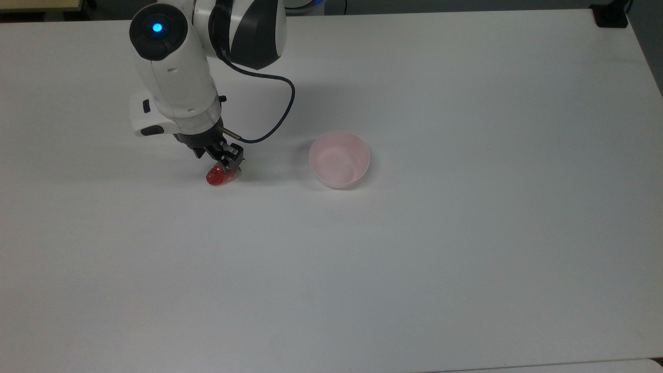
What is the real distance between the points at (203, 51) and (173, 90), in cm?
6.3
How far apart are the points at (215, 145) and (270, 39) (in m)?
0.221
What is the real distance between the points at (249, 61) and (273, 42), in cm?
4.2
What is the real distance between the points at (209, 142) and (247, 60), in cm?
16.5
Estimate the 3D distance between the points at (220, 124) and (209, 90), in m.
0.097
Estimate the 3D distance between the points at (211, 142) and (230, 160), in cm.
4.9
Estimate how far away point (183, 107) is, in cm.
62.0
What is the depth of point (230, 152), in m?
0.758
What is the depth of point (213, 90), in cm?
64.5
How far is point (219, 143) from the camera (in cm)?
74.8
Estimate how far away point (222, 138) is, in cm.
75.0
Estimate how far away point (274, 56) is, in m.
0.632
